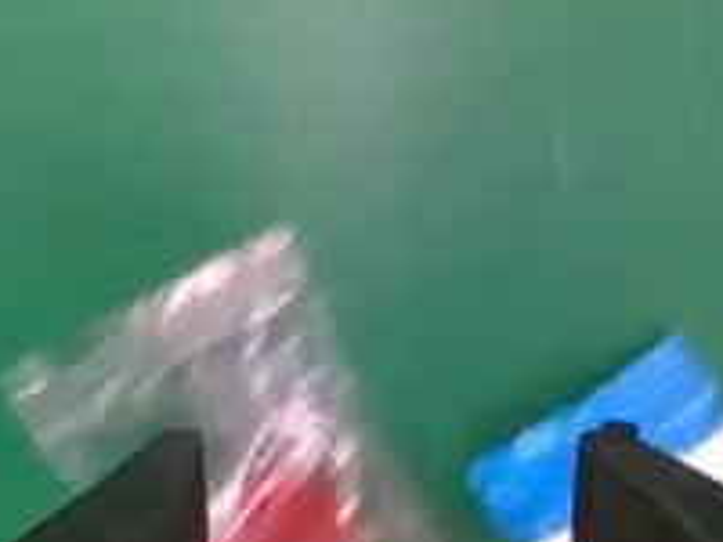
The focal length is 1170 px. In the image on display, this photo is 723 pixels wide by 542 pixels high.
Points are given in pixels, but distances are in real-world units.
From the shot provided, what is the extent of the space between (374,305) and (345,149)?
2.0 centimetres

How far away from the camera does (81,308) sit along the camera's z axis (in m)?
0.14

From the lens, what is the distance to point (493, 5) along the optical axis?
0.489 feet

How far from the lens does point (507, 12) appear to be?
5.88 inches

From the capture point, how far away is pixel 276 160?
0.475ft

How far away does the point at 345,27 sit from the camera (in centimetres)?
14.6

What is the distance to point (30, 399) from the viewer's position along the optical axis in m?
0.14

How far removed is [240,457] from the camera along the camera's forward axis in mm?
145

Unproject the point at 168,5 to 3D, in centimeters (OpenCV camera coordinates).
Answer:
(-2.4, -3.2, 14.1)

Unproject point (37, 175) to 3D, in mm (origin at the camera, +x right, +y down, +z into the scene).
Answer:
(-39, -12, 140)

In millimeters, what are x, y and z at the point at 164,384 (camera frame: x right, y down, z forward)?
(-25, 14, 143)

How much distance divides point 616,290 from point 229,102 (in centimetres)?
5.5

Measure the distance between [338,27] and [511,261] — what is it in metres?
0.04

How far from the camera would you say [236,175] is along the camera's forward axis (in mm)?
144

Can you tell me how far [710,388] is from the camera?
152 millimetres

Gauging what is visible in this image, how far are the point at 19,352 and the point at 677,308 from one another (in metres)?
0.08

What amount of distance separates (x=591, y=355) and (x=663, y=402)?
0.035ft
